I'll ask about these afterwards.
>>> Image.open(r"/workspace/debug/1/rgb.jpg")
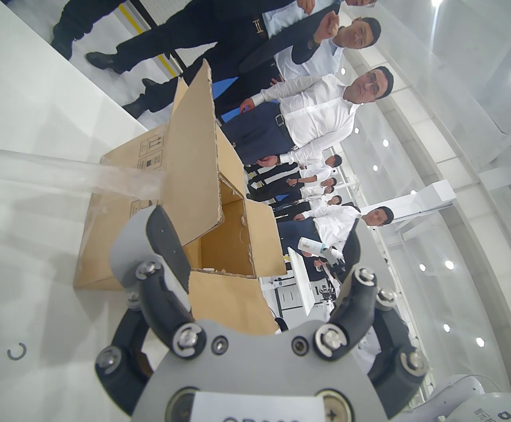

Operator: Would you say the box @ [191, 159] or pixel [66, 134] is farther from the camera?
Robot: pixel [66, 134]
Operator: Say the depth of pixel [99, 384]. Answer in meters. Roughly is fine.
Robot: roughly 0.24 metres
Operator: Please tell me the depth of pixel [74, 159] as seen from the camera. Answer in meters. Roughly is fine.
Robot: roughly 0.30 metres
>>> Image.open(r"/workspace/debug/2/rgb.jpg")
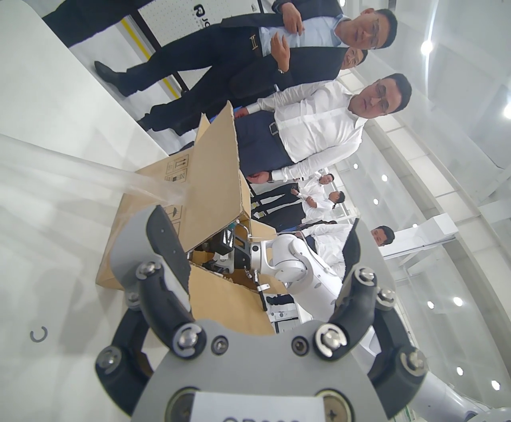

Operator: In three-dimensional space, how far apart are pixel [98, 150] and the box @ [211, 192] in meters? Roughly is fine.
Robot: roughly 0.28 metres
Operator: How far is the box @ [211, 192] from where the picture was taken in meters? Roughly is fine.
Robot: roughly 0.25 metres
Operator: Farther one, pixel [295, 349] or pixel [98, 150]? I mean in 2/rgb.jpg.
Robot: pixel [98, 150]
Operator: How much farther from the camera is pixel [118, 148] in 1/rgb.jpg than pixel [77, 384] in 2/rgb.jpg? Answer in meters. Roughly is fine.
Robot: 0.12 metres
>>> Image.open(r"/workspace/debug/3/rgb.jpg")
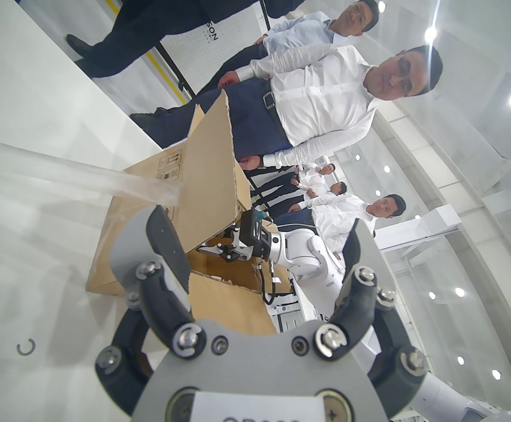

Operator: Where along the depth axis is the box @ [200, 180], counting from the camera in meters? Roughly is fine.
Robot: roughly 0.25 metres
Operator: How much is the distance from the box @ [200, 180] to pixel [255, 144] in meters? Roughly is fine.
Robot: roughly 0.84 metres
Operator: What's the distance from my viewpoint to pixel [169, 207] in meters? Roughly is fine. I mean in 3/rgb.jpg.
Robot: roughly 0.27 metres
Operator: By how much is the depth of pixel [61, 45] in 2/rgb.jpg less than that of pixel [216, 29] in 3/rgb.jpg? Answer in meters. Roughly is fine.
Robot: 1.37 metres
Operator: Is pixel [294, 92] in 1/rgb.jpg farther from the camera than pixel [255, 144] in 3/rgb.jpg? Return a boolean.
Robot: true
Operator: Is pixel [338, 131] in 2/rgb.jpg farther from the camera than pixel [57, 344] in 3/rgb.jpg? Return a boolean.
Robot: true
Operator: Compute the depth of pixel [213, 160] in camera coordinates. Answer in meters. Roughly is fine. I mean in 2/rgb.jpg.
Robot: roughly 0.28 metres
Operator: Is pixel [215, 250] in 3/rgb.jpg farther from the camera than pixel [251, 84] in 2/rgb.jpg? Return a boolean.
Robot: false
